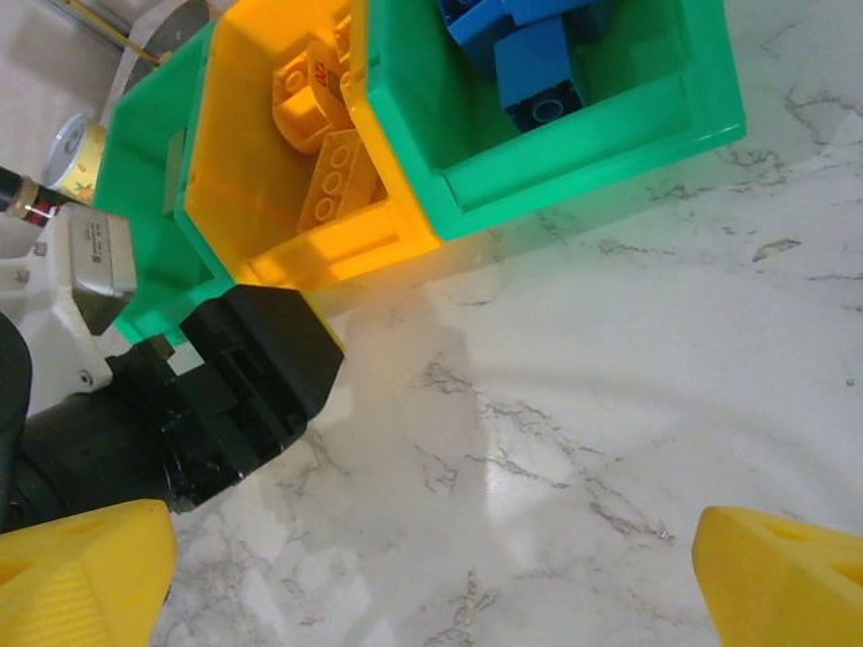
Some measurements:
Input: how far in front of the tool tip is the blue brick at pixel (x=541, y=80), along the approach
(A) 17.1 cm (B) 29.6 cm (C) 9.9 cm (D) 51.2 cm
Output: A
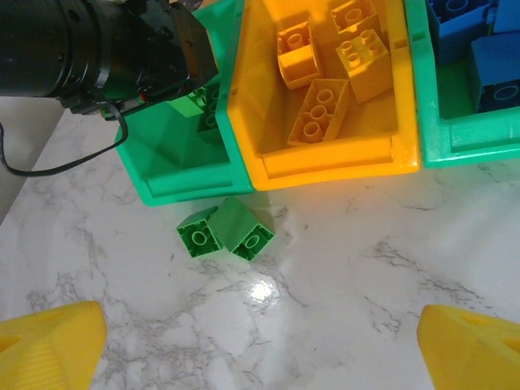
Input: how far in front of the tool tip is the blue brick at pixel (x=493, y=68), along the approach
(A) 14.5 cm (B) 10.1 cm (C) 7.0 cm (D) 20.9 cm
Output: A
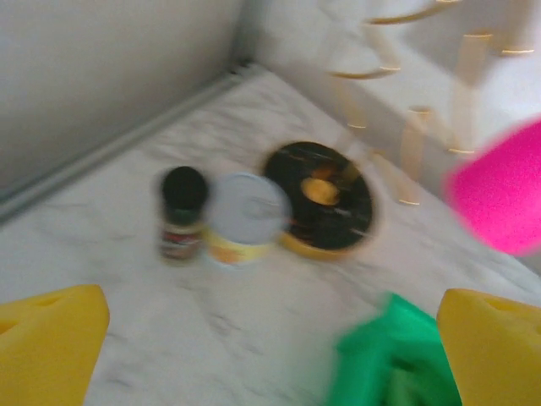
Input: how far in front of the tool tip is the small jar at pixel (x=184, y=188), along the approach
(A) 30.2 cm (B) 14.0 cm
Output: B
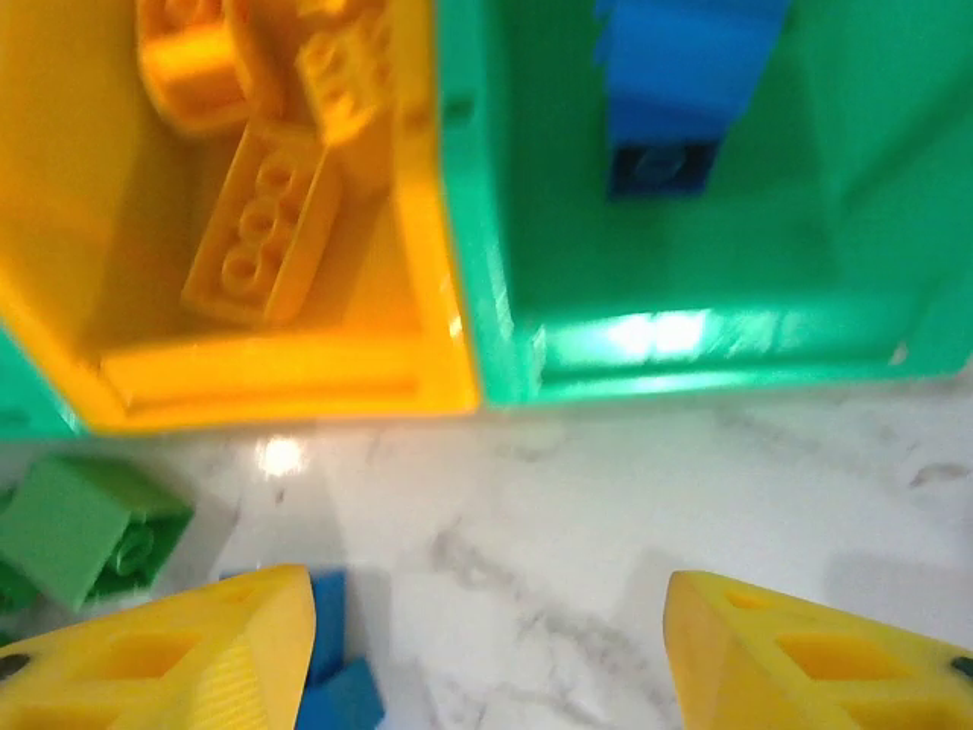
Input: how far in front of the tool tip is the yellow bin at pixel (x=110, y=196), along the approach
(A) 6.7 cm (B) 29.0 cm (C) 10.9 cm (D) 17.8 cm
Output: C
